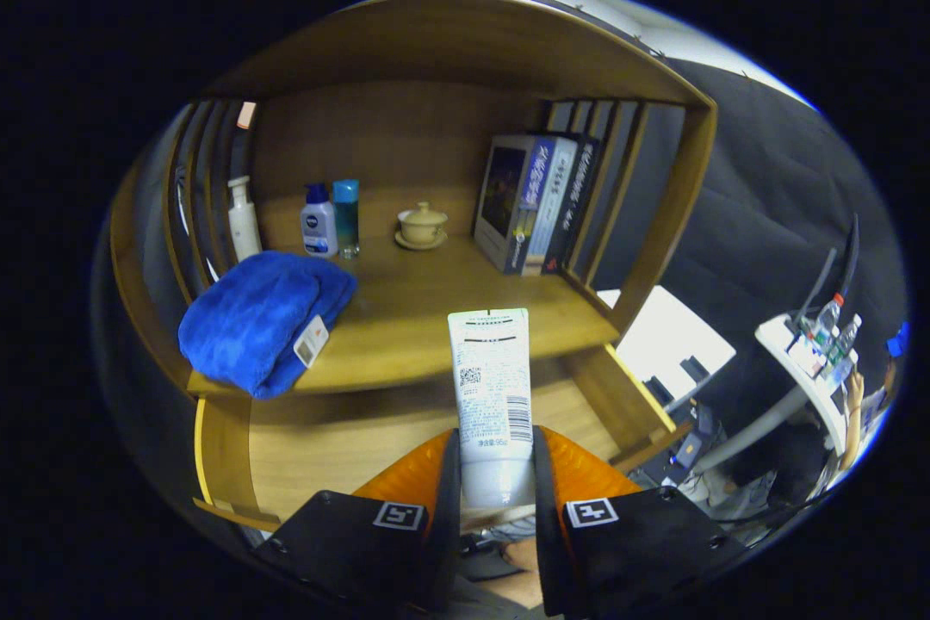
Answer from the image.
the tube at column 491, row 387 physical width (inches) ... 1.4
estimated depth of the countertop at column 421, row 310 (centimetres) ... 34.8
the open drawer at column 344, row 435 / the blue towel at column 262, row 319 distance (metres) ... 0.219
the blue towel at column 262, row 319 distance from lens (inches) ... 7.7
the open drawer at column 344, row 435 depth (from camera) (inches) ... 12.5
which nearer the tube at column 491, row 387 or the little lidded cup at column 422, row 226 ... tube
